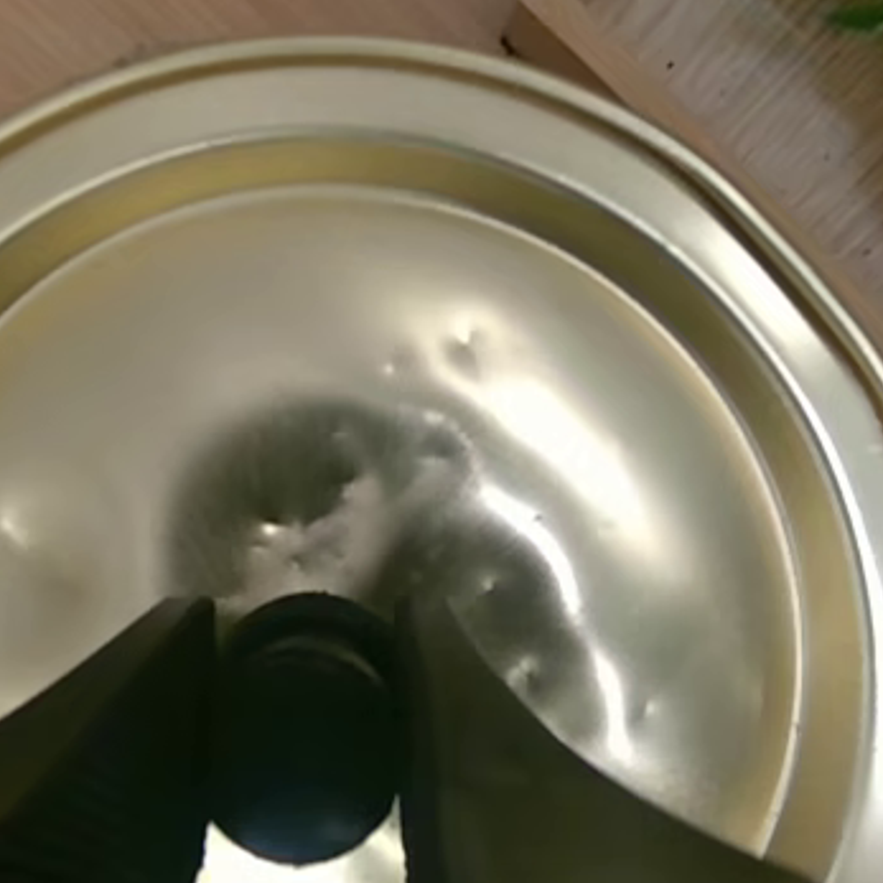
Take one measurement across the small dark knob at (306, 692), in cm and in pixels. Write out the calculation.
True span ≈ 3.1 cm
Endpoints: (306, 594), (306, 863)
Apparent span = 863 - 594 = 269 px
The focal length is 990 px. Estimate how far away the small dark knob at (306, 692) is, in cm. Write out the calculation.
Distance from the camera = focal length · true span / apparent span = 990 · 3.1 / 269 = 11.4 cm
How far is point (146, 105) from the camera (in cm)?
13.1
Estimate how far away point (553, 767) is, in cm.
7.9
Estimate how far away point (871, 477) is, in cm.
13.9
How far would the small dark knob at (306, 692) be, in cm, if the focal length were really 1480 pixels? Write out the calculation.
Distance from the camera = focal length · true span / apparent span = 1480 · 3.1 / 269 = 17.1 cm
